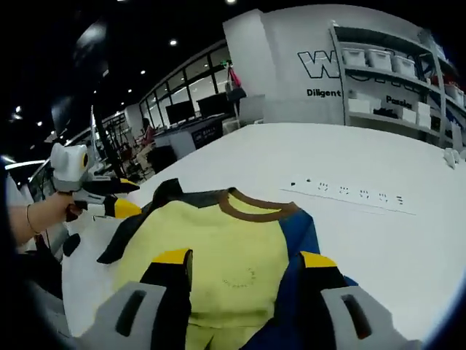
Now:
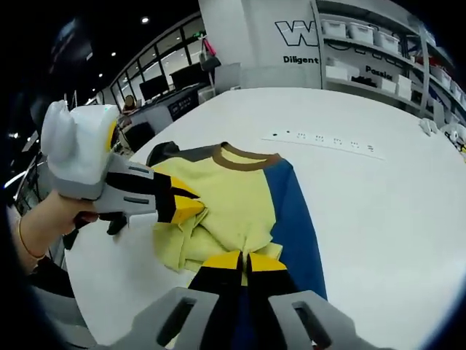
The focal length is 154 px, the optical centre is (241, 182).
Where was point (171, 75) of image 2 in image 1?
[198, 102]
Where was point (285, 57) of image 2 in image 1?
[309, 91]
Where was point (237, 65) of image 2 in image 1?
[262, 97]
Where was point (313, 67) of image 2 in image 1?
[336, 100]
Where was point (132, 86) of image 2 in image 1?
[159, 107]
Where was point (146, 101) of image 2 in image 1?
[171, 125]
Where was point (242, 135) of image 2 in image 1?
[256, 182]
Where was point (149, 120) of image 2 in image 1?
[172, 144]
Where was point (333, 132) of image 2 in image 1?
[360, 181]
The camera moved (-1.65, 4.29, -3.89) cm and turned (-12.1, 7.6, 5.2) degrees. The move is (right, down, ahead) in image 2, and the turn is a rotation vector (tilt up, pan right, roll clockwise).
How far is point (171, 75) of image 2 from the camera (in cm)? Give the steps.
In image 1: (198, 102)
Lens distortion: too large to triangulate
Estimated depth ≈ 267.9 cm
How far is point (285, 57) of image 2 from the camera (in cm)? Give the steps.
In image 1: (309, 91)
Lens distortion: too large to triangulate
Estimated depth ≈ 167.1 cm
